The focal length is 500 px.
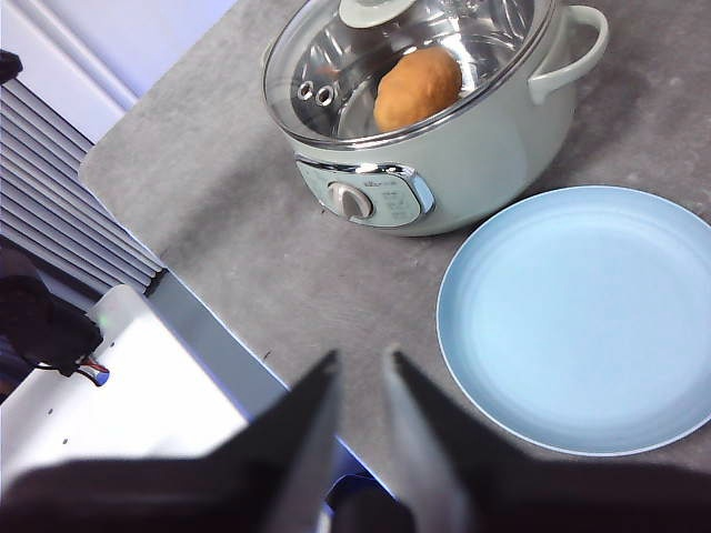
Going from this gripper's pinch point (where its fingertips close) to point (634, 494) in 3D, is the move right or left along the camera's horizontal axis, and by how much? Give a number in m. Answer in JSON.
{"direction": "right", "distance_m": 0.029}

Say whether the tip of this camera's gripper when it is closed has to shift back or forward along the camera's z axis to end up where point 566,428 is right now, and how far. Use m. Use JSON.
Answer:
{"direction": "forward", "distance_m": 0.194}

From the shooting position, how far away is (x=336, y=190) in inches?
15.39

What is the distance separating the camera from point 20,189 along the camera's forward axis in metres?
1.32

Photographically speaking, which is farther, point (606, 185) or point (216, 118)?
point (216, 118)

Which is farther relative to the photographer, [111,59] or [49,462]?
[111,59]

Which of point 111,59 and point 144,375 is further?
point 111,59

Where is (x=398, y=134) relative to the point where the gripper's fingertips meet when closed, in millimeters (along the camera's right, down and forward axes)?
(23, -114, 206)

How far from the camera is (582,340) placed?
0.35 meters

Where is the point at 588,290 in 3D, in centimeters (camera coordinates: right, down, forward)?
(16.5, 1.9, 37.0)

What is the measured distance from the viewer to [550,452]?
332 mm

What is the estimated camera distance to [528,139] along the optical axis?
0.37 metres

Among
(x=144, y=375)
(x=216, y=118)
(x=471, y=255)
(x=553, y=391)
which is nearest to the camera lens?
(x=553, y=391)

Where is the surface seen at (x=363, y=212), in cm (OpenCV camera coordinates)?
(0.0, -4.2, 39.7)

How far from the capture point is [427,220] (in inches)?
15.90

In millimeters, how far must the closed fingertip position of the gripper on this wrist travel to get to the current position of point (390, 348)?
287

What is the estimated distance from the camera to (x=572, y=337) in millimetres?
357

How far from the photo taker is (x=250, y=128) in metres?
0.65

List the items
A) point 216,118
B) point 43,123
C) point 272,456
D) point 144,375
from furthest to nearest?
point 43,123 > point 216,118 > point 144,375 > point 272,456

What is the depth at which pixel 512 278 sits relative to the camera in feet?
1.30

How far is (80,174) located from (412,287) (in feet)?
1.97

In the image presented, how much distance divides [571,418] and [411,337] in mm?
134

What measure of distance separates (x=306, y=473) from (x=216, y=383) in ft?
1.37

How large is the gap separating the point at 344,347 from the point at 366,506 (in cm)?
12.6

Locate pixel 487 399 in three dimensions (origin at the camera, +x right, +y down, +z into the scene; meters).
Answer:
(0.086, 0.094, 0.352)

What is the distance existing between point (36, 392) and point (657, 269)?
641mm

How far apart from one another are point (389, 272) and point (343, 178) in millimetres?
113
